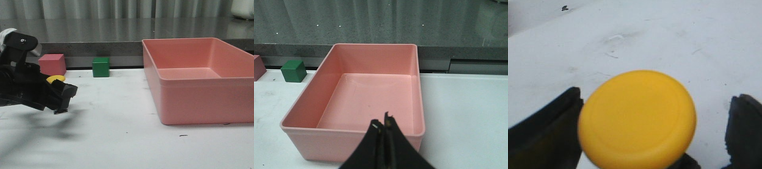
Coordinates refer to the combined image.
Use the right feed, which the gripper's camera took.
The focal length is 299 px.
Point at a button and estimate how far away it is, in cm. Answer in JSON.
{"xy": [637, 123], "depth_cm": 9.2}
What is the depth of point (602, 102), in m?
0.10
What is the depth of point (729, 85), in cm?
19.6
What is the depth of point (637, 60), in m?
0.22
